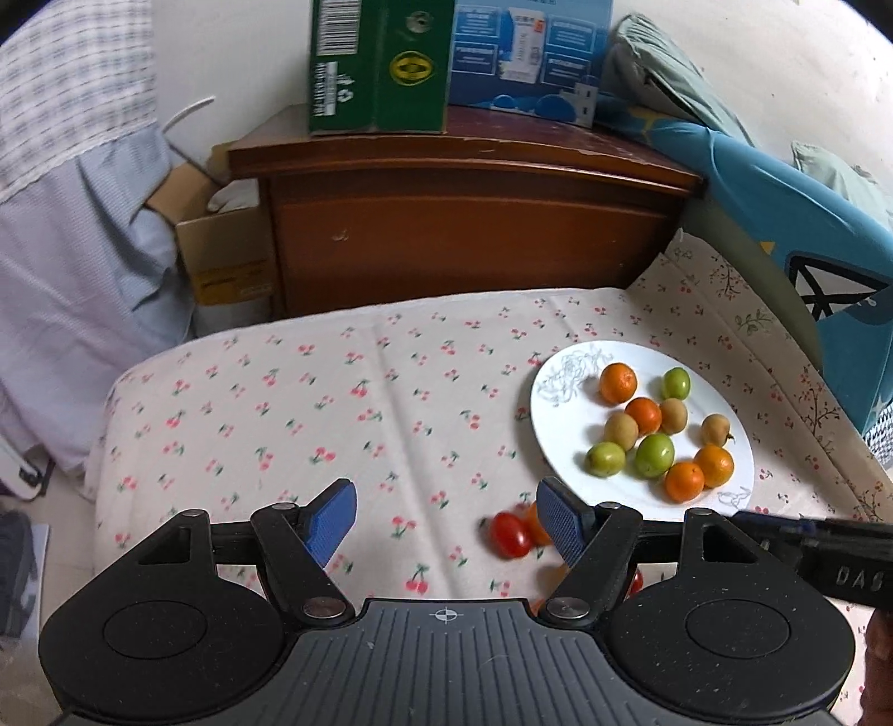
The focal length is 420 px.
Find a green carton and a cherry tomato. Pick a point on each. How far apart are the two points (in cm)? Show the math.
Green carton: at (379, 56), depth ≈ 24.7 cm
Cherry tomato: at (509, 535), depth ≈ 23.1 cm
Difference across the image ≈ 35.5 cm
Depth difference = 24.7 − 23.1 = 1.6 cm
Total distance = √(difference across the image² + depth difference²) = √(35.5² + 1.6²) = 35.5 cm
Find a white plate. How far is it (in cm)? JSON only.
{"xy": [569, 412], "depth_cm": 31.5}
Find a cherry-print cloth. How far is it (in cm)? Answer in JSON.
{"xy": [407, 399], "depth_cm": 31.9}
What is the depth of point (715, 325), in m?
0.376
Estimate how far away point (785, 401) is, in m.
0.307
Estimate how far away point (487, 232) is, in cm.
39.4
